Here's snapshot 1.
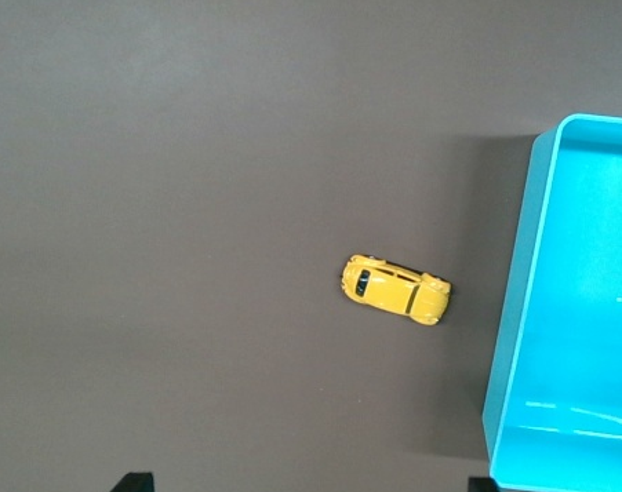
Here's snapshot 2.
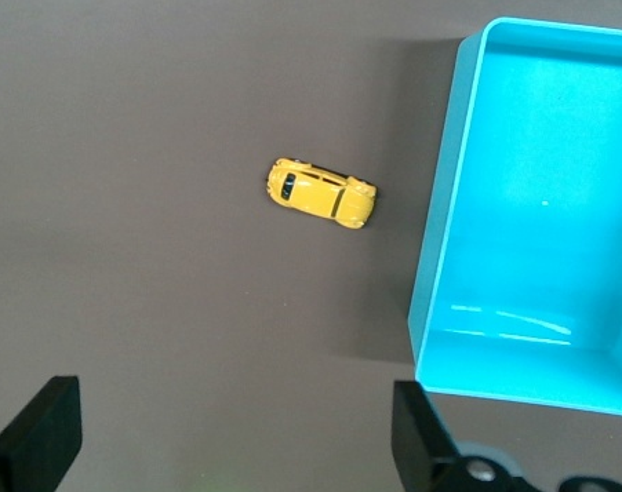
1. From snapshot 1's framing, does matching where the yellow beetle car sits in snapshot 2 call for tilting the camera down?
Yes
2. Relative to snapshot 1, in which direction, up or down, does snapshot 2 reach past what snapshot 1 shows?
Down
